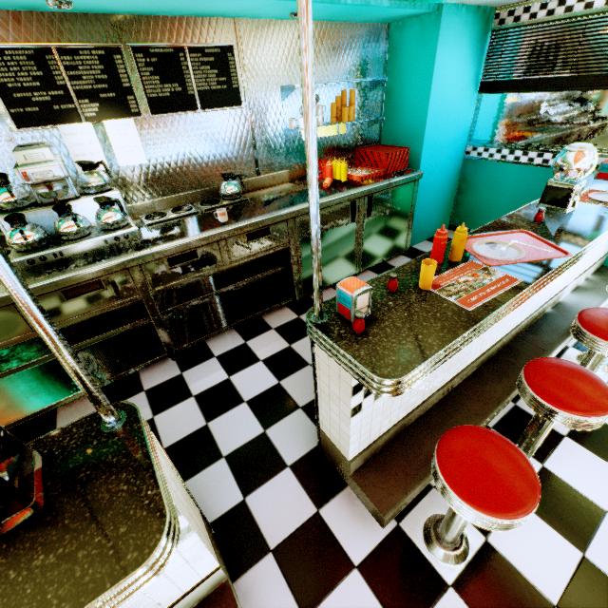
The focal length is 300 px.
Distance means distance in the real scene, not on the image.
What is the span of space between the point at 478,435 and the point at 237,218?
2476 millimetres

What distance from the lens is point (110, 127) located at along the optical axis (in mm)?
2574

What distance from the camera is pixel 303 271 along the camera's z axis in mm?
3434

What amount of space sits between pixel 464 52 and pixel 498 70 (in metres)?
0.54

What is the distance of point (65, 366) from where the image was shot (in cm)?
92

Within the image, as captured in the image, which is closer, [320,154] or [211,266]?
[211,266]

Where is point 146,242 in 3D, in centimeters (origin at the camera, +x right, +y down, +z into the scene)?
(-129, -50, 250)

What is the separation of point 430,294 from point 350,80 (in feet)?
10.9

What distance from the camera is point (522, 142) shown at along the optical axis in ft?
12.7

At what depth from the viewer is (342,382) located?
146cm

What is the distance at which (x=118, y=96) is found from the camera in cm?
252

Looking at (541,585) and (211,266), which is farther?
(211,266)

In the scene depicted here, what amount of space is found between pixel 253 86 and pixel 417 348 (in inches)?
124

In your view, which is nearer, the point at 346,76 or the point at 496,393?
the point at 496,393

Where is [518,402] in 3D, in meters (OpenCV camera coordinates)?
(1.67, 0.77, 2.37)

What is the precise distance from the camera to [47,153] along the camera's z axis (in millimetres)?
2031

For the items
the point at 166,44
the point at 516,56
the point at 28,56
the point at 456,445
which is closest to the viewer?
the point at 456,445

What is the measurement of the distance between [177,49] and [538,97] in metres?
3.97

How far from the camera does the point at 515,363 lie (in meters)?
2.49

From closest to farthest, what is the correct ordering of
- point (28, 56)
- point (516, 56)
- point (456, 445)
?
point (456, 445)
point (28, 56)
point (516, 56)

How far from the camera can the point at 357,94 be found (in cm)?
380

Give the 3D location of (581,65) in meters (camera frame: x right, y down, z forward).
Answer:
(2.87, -2.46, 3.13)

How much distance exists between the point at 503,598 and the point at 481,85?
506 centimetres
